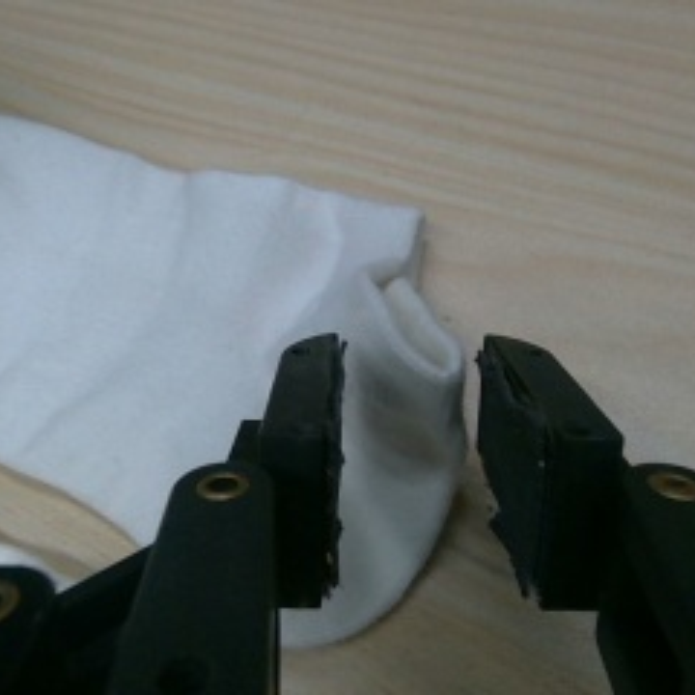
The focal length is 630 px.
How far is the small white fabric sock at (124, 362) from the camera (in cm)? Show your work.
True size ≈ 8.0 cm
Endpoints: (53, 486), (233, 174)
Size in pixels = √((233 - 53)² + (486 - 174)²) = 360 px
Distance = focal length · true size / size in pixels = 630 · 8.0 / 360 = 14.0 cm
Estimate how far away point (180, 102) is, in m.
0.178
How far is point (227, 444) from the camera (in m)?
0.111
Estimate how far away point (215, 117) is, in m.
0.173
